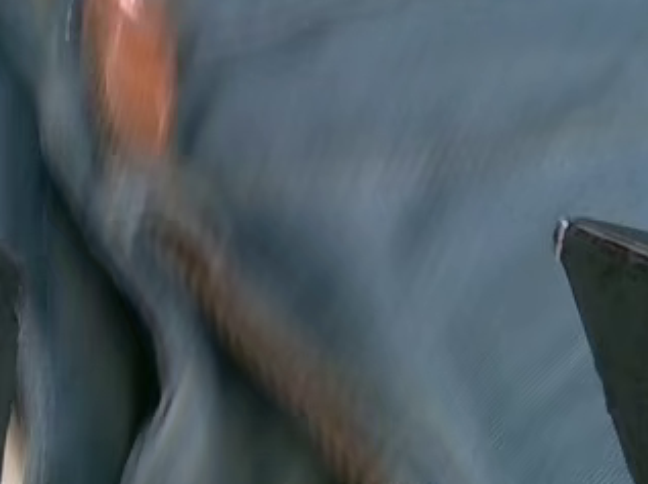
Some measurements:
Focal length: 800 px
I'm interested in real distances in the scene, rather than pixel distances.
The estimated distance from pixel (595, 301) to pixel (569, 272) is 0.7 cm.
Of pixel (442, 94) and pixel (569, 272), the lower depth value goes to pixel (569, 272).
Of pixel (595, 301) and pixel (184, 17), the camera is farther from pixel (184, 17).
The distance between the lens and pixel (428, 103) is 22.8 cm.
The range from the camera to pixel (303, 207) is 20.5 cm.
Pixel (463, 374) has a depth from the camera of 18.5 cm.
